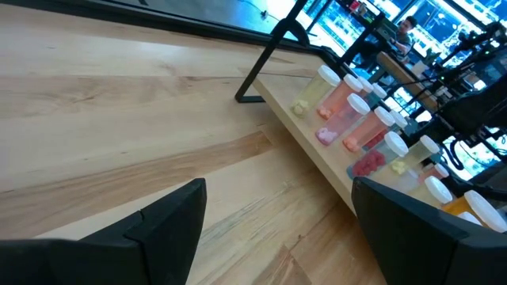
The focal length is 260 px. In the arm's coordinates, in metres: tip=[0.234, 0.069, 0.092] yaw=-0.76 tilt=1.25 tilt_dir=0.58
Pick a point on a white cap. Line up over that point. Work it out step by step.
White cap: at (439, 190)
Where the gripper would land: (182, 272)
Gap right in the image: about 0.188 m
Gap up in the image: about 0.075 m
Image right, in the arm's axes = (cos(yaw), sin(yaw)) = (cos(-0.76), sin(-0.76)) = (0.725, -0.689)
Image up, in the arm's axes = (-sin(yaw), cos(yaw)) = (0.689, 0.725)
Move = gap right * image right + gap up * image up = 0.188 * (0.725, -0.689) + 0.075 * (0.689, 0.725) = (0.188, -0.075) m
Target = tip + move = (0.234, 0.069) + (0.188, -0.075) = (0.422, -0.006) m
Distance to move = sqrt(0.188^2 + (-0.075)^2) = 0.202 m
Lined up to begin with (within 0.02 m)? 0.202 >= 0.02, so no
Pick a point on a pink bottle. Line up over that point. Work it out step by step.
Pink bottle: at (347, 115)
Where the gripper would land: (182, 272)
Gap right in the image: about 0.116 m
Gap up in the image: about 0.158 m
Image right, in the arm's axes = (cos(yaw), sin(yaw)) = (cos(-0.76), sin(-0.76)) = (0.725, -0.689)
Image up, in the arm's axes = (-sin(yaw), cos(yaw)) = (0.689, 0.725)
Move = gap right * image right + gap up * image up = 0.116 * (0.725, -0.689) + 0.158 * (0.689, 0.725) = (0.193, 0.035) m
Target = tip + move = (0.234, 0.069) + (0.193, 0.035) = (0.427, 0.104) m
Distance to move = sqrt(0.193^2 + 0.035^2) = 0.196 m
Lined up to begin with (within 0.02 m)? 0.196 >= 0.02, so no
